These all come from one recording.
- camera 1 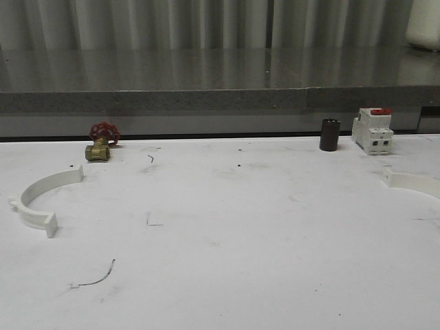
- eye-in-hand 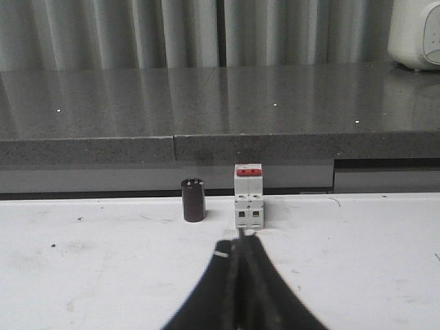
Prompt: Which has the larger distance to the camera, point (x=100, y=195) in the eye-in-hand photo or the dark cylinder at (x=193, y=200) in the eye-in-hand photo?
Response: point (x=100, y=195) in the eye-in-hand photo

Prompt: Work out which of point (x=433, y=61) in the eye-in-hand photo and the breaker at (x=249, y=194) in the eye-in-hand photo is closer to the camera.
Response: breaker at (x=249, y=194) in the eye-in-hand photo

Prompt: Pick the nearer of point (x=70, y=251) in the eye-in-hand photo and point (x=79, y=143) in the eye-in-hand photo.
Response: point (x=70, y=251) in the eye-in-hand photo

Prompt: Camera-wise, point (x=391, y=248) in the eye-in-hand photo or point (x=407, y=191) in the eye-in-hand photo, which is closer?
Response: point (x=391, y=248) in the eye-in-hand photo

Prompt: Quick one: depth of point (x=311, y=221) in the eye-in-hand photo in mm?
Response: 524

